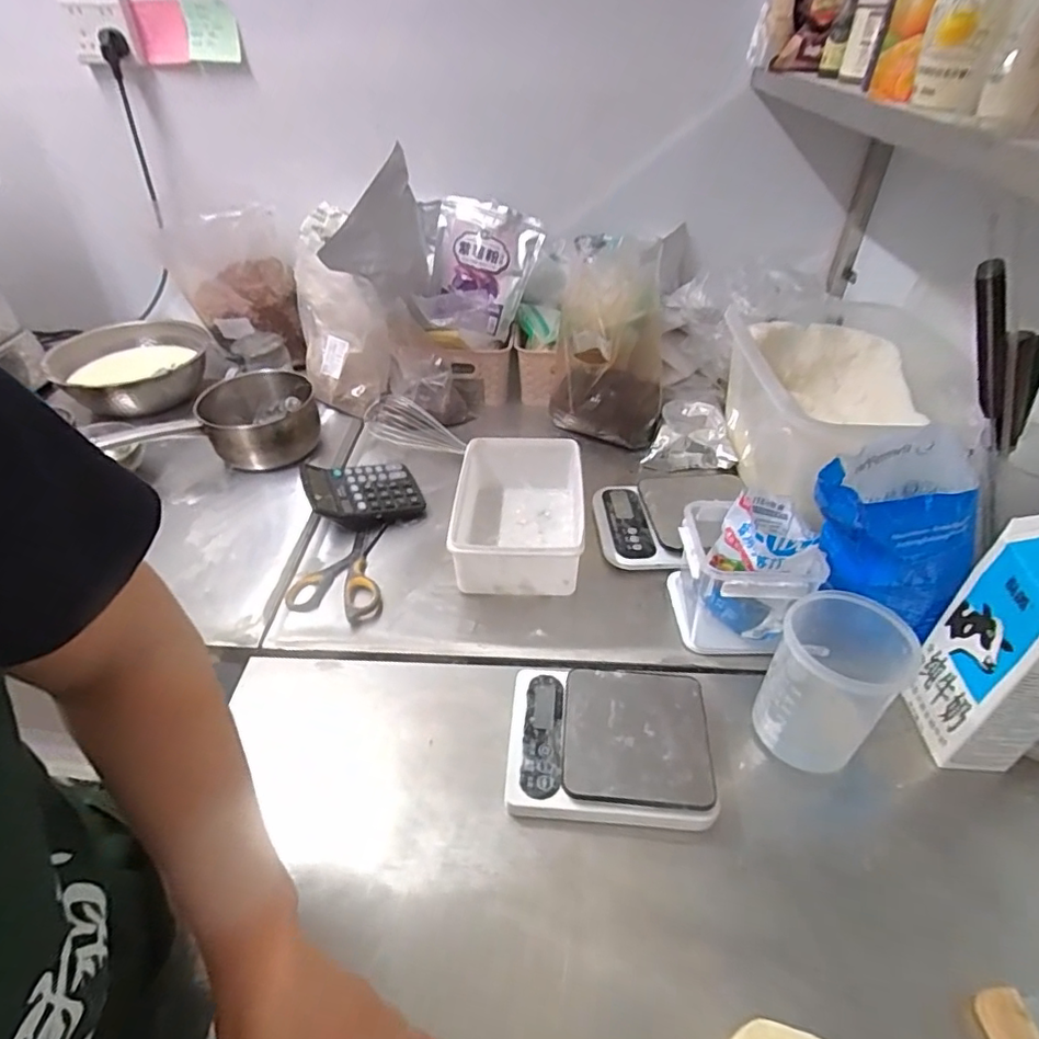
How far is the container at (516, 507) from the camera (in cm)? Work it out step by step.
Edges: (516, 437), (516, 595)
Physical span ~ 19.2 cm
Apparent span = 595 - 437 = 158 px
Focal length ~ 610 px
Depth = focal length * physical span / apparent span = 610 * 19.2 / 158 = 74.1 cm
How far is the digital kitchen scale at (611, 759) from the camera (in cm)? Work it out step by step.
Edges: (506, 757), (712, 757)
Physical span ~ 18.3 cm
Apparent span = 712 - 506 = 206 px
Depth = focal length * physical span / apparent span = 610 * 18.3 / 206 = 54.2 cm
